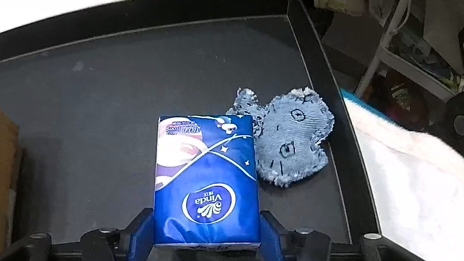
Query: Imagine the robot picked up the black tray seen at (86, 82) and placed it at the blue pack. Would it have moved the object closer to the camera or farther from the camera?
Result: closer
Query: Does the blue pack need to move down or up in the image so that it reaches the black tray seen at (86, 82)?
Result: up
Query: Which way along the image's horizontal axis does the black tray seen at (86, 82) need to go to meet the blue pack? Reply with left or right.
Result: right
